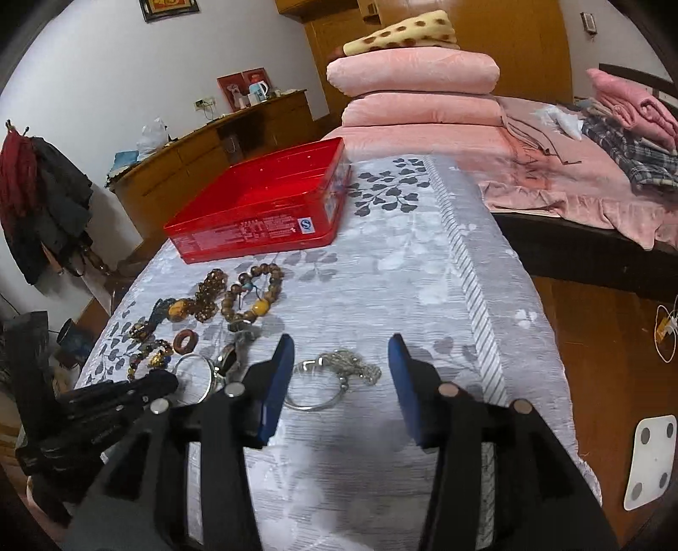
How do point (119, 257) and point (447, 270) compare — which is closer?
point (447, 270)

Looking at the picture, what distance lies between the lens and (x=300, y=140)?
8.163ft

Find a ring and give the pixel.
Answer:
[335,373]

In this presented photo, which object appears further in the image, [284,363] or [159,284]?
[159,284]

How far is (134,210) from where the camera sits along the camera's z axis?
135.5cm

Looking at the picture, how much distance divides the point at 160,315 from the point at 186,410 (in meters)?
0.272

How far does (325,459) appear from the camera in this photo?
13.3 cm

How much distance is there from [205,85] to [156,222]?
1.542m

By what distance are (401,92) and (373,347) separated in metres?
0.961

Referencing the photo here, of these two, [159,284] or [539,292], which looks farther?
[539,292]

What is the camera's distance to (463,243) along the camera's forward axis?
0.802 feet

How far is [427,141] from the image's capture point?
0.702 metres

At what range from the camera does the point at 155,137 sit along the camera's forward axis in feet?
4.068

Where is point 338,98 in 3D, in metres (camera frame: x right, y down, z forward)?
(-0.037, -2.789, 3.359)

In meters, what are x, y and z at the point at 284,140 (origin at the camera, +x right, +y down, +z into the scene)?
(-0.555, -1.361, 2.277)

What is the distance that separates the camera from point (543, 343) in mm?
147

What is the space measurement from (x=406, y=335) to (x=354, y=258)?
0.107 metres

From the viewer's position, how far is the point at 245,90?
84.93 inches
